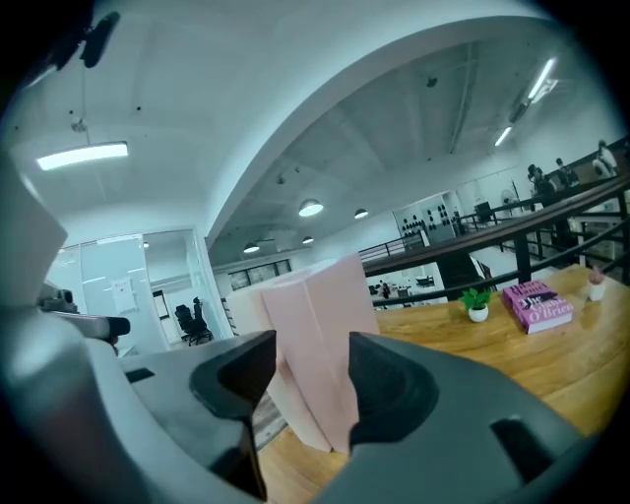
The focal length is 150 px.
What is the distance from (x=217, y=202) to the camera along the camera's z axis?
1.798m

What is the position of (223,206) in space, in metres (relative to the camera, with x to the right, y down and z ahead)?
(-1.158, -0.667, 1.673)

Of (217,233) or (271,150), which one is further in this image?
(217,233)

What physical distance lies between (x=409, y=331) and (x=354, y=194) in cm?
641.2

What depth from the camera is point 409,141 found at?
3.208 m

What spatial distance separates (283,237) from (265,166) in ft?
14.515

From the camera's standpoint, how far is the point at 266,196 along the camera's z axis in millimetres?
3964

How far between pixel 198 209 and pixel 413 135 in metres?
5.522

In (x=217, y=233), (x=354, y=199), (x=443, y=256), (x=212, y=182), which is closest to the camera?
(x=443, y=256)

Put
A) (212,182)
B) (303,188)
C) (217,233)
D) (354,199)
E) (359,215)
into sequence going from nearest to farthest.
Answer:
(212,182), (217,233), (303,188), (359,215), (354,199)

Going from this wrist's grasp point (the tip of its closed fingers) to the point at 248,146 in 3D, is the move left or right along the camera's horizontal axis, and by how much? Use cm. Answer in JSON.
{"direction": "left", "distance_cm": 62.8}

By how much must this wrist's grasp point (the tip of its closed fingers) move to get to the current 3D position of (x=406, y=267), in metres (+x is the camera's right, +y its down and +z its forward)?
(0.457, -0.009, 0.559)

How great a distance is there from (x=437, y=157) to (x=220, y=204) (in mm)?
6916

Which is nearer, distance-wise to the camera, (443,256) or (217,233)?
(443,256)

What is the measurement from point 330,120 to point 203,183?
2.632 m

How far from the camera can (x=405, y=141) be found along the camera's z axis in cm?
318.5

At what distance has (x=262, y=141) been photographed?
102.4 centimetres

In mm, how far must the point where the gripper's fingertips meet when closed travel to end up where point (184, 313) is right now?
5546

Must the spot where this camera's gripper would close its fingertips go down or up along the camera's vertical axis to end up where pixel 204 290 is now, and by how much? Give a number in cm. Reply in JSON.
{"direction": "down", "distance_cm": 53.3}

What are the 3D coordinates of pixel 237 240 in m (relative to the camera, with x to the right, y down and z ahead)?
(-2.937, -0.677, 5.294)

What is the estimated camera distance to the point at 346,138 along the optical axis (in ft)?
9.237

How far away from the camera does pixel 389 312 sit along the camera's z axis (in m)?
0.614

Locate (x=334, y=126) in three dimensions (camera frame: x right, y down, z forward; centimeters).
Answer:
(39.2, -264.6, 239.4)

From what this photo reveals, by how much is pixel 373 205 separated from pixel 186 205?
21.133 feet

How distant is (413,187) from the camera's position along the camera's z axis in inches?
193.35

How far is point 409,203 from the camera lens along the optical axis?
5.279 metres

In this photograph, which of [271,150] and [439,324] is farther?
[271,150]
